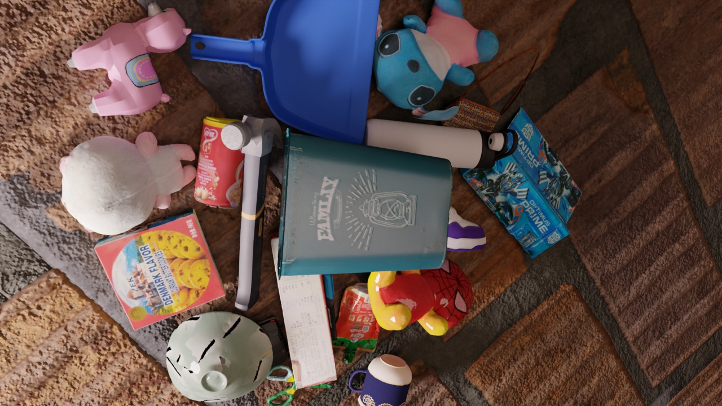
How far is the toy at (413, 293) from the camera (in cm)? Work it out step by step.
Edges: (369, 296), (473, 296)
Real size across the line of sight ≈ 17.9 cm
Size in the image = 473 − 369 = 104 px
Focal length ≈ 520 px
Depth = focal length × real size / size in the image = 520 × 17.9 / 104 = 89.5 cm
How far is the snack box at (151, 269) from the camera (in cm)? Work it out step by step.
Edges: (112, 288), (210, 251)
Real size across the line of sight ≈ 15.6 cm
Size in the image = √((210 − 112)² + (288 − 251)²) = 105 px
Depth = focal length × real size / size in the image = 520 × 15.6 / 105 = 77.3 cm
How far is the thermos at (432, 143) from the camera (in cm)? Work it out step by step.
Edges: (365, 138), (515, 151)
Real size across the line of sight ≈ 23.9 cm
Size in the image = √((515 − 365)² + (151 − 138)²) = 151 px
Depth = focal length × real size / size in the image = 520 × 23.9 / 151 = 82.3 cm
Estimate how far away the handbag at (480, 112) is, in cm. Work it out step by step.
Edges: (443, 126), (536, 47)
Real size across the line of sight ≈ 19.4 cm
Size in the image = √((536 − 443)² + (126 − 47)²) = 122 px
Depth = focal length × real size / size in the image = 520 × 19.4 / 122 = 82.7 cm
